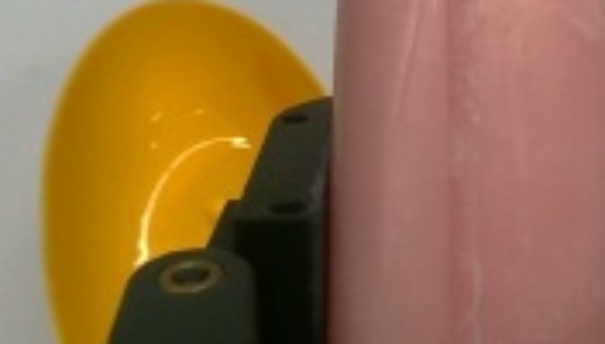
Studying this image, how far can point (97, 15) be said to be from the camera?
10.15 inches

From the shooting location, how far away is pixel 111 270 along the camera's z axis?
184mm

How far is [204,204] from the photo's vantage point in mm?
199

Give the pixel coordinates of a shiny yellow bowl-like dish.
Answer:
(152, 180)

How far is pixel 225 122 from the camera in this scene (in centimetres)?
20.3

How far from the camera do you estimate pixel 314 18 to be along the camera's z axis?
249mm

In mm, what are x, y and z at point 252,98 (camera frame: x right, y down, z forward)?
(-12, -19, 199)

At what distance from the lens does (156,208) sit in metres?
0.197

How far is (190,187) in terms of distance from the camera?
0.200 meters

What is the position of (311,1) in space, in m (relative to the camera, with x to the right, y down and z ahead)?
(0.004, -0.057, 0.252)

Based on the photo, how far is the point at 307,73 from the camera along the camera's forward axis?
0.589 feet
